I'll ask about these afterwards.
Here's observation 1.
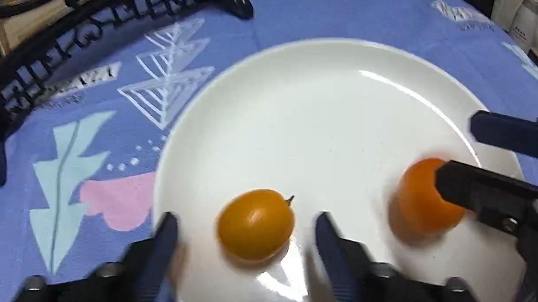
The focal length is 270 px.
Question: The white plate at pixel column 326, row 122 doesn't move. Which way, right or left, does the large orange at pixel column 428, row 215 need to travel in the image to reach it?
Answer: Left.

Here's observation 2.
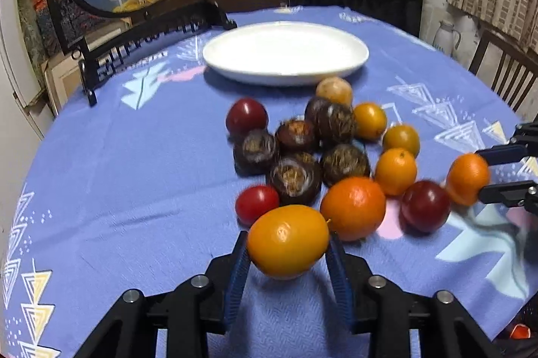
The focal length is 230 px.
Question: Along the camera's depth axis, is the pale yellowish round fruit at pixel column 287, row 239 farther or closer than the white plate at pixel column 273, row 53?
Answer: Closer.

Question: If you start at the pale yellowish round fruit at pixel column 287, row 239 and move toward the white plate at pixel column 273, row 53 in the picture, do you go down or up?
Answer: Up.

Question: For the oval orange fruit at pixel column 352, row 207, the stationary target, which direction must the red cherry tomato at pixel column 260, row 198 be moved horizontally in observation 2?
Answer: Right.

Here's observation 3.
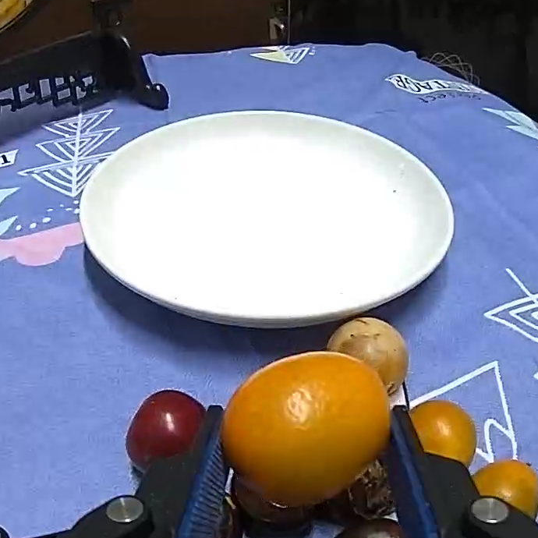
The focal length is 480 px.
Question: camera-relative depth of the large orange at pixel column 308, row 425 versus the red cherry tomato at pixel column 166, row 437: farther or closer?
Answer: Closer.

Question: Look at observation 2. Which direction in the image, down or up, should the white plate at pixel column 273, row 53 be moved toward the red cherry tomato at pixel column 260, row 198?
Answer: Down.

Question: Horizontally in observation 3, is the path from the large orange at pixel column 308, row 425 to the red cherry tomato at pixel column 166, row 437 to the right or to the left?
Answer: Left.

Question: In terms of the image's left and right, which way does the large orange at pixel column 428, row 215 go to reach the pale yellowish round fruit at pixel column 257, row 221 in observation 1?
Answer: Left.

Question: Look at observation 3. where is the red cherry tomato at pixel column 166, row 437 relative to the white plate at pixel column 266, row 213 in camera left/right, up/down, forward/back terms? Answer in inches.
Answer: Left by 1.1 inches, down by 4.7 inches, back by 6.3 inches.

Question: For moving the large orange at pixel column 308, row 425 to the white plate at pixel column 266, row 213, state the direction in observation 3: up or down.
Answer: Up.

